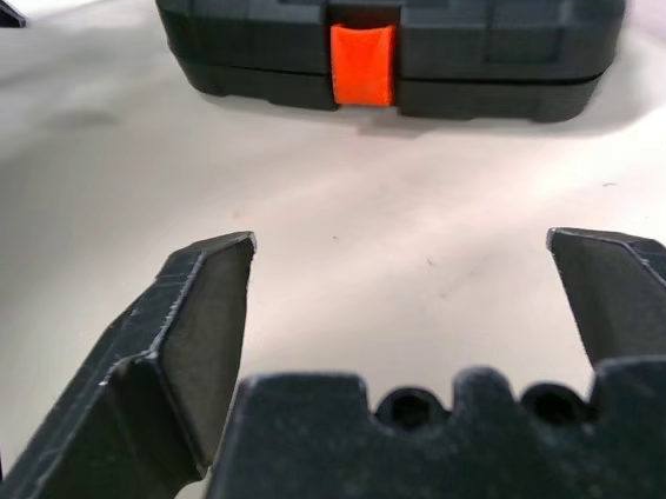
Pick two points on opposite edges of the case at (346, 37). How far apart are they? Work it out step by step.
Physical span ≈ 20.4 cm
Endpoints: (168, 37), (617, 37)
Span in pixels = 617 - 168 = 449 px
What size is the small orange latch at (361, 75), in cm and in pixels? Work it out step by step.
Physical span ≈ 3.2 cm
Endpoints: (361, 103), (363, 29)
Span in pixels = √((363 - 361)² + (103 - 29)²) = 74 px
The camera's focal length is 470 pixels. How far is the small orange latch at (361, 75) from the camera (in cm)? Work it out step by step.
Distance = focal length × physical span / span in pixels = 470 × 3.2 / 74 = 20.3 cm
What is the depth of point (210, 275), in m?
0.075
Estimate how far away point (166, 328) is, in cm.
6.1
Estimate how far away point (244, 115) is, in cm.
24.2
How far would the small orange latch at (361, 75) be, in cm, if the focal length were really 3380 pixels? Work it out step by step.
Distance = focal length × physical span / span in pixels = 3380 × 3.2 / 74 = 146.2 cm
